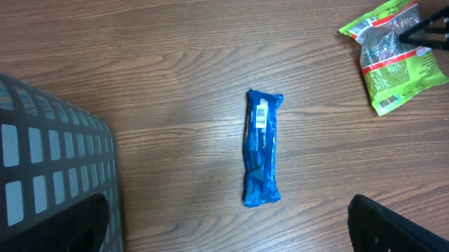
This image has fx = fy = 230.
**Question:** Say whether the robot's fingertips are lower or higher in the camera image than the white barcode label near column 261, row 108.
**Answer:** Lower.

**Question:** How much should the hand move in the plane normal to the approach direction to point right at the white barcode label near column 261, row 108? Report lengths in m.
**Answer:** Right: 0.058 meters and down: 0.063 meters.

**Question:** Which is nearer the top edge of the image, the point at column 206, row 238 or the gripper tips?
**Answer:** The gripper tips.

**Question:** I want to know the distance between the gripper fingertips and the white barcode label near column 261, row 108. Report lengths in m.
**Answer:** 0.288 meters.

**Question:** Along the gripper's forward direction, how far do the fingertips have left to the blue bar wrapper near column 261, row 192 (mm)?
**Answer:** 212 millimeters.

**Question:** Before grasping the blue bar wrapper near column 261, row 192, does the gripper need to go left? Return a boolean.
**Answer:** False

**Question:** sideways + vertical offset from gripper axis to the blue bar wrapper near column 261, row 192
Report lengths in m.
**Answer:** Right: 0.058 meters and down: 0.185 meters.

